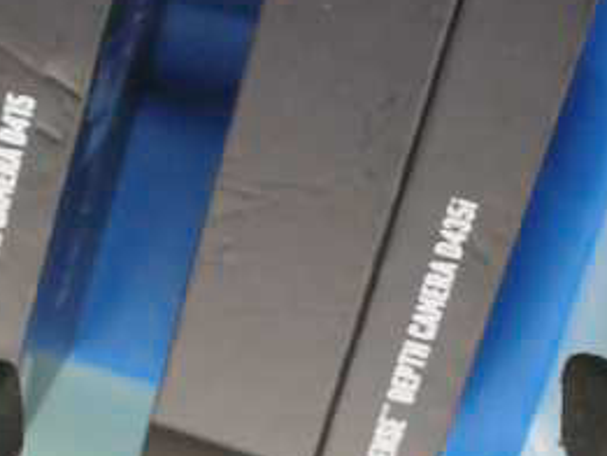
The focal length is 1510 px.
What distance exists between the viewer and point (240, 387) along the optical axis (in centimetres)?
26.8

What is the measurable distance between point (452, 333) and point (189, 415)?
0.164ft

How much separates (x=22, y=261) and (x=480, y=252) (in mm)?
80

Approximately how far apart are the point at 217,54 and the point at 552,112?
0.117 meters

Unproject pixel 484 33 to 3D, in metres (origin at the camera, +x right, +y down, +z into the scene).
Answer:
(0.029, -0.031, 0.246)

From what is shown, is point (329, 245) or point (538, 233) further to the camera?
point (538, 233)

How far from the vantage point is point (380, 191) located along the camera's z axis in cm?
25.5

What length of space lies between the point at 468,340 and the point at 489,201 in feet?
0.082

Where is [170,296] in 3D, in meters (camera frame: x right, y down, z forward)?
(-0.032, 0.016, 0.362)

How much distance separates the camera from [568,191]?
341 mm

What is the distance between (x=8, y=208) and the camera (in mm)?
262

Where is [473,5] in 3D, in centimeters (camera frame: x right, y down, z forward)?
(2.7, -3.5, 24.5)

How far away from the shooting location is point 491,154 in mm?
251

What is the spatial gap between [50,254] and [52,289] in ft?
0.072

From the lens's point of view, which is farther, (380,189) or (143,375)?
(143,375)

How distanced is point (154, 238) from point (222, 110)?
35 millimetres

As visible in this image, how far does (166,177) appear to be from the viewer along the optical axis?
1.167 feet

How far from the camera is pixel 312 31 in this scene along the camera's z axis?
24.9 cm

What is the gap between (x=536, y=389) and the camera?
35.7 centimetres

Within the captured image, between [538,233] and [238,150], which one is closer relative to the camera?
[238,150]

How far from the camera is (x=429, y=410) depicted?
0.265 meters
